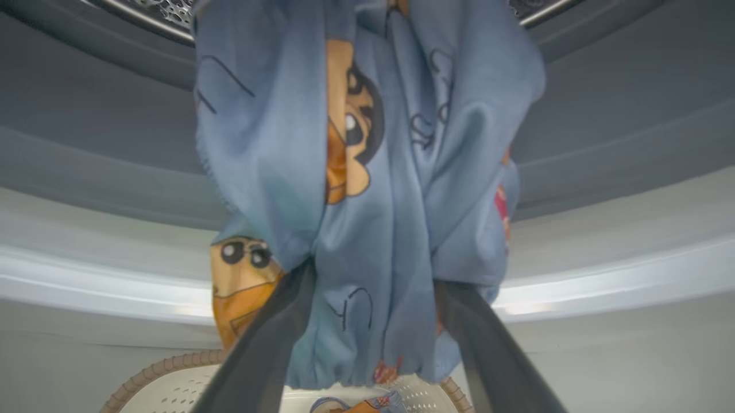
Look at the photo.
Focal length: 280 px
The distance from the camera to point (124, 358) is 0.272 m.
